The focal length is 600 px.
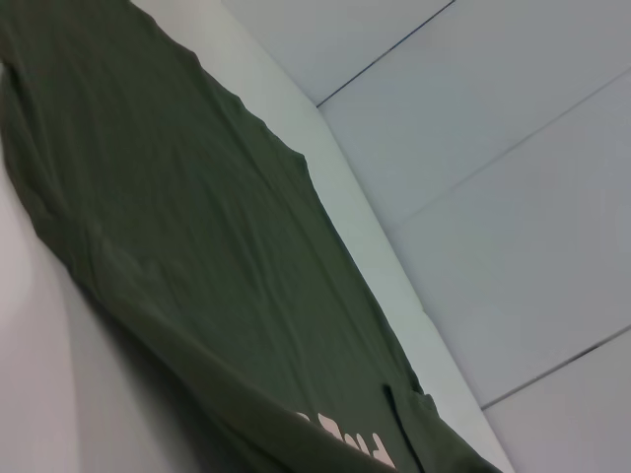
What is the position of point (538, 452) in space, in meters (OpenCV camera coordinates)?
(0.342, 0.316, 0.904)

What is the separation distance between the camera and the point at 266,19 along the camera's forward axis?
1169 millimetres

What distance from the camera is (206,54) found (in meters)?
0.788

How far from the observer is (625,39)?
3.521 ft

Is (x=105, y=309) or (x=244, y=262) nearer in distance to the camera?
(x=105, y=309)

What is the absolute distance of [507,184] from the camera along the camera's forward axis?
1.094m

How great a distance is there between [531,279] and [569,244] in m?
0.082

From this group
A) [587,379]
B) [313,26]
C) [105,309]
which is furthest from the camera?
[313,26]

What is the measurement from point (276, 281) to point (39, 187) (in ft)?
0.803

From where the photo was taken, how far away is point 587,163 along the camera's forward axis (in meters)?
1.033

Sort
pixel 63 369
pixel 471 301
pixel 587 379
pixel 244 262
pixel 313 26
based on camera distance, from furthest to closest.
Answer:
pixel 313 26, pixel 471 301, pixel 587 379, pixel 244 262, pixel 63 369

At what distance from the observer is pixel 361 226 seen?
101.5cm

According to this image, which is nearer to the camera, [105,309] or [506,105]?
[105,309]

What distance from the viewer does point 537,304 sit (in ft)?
3.237

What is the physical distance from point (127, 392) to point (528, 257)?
0.875 metres

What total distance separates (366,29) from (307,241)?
75.7 cm

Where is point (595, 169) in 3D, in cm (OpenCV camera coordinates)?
(48.2, -12.0, 102.3)

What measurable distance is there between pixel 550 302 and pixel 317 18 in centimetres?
69.8

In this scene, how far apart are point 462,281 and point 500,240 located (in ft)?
0.315

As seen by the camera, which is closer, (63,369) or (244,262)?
(63,369)

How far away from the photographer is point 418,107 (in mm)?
1256

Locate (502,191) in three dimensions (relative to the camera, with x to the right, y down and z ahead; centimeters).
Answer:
(35.0, -9.0, 109.3)

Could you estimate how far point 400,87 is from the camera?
4.252ft
